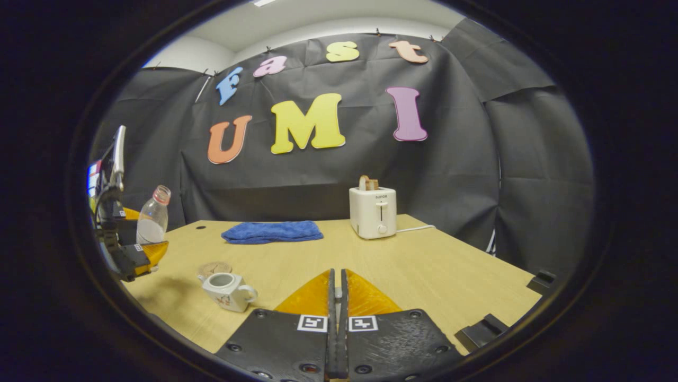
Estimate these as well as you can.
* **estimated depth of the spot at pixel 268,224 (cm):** 60.5
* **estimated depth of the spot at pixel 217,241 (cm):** 48.7
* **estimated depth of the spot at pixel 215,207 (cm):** 79.1
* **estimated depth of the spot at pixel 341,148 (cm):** 67.1
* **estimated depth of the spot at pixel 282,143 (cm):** 70.8
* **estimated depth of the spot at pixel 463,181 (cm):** 59.1
